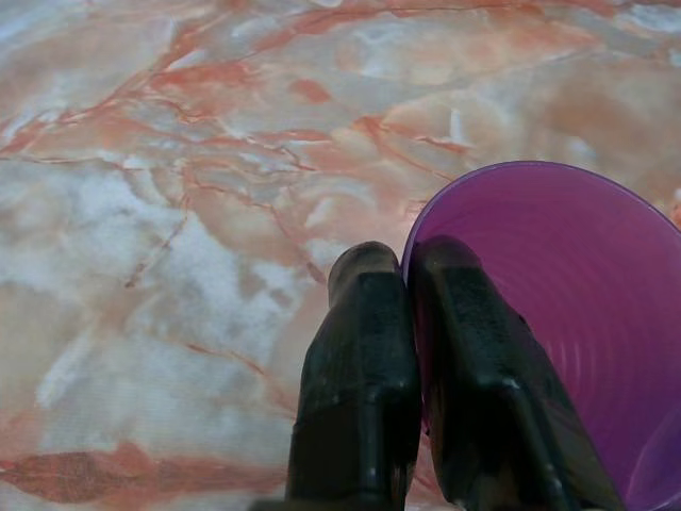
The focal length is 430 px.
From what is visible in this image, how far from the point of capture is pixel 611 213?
0.365ft

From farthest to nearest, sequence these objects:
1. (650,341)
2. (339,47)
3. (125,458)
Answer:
(339,47) > (125,458) > (650,341)

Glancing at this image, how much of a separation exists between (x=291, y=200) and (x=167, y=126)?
8.9 centimetres

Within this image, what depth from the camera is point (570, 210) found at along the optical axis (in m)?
0.12

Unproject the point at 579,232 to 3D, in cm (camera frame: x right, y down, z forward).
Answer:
(6.6, -0.5, 11.9)

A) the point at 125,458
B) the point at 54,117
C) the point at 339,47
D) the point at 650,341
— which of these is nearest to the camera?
the point at 650,341

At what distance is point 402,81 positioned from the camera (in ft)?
0.92

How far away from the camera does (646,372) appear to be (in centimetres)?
11.0

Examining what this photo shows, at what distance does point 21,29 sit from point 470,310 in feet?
1.14

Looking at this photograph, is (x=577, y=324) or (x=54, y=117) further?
(x=54, y=117)

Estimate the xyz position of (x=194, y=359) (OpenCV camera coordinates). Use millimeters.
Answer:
(-60, 44, 172)

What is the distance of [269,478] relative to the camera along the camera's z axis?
153 millimetres

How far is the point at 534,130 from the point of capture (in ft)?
0.87

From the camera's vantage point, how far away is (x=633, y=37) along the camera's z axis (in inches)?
13.18

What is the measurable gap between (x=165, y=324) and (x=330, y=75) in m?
0.19

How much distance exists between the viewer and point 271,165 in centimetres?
23.2

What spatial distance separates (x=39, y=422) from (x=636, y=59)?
424mm

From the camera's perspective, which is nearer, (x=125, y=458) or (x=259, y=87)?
(x=125, y=458)

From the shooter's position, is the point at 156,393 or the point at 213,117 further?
the point at 213,117

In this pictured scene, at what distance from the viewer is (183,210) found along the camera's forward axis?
0.21 metres

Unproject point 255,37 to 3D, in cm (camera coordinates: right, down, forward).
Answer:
(-6.0, -14.7, 29.4)

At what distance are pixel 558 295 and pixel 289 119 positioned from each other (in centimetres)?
18.1

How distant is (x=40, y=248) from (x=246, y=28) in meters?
0.20
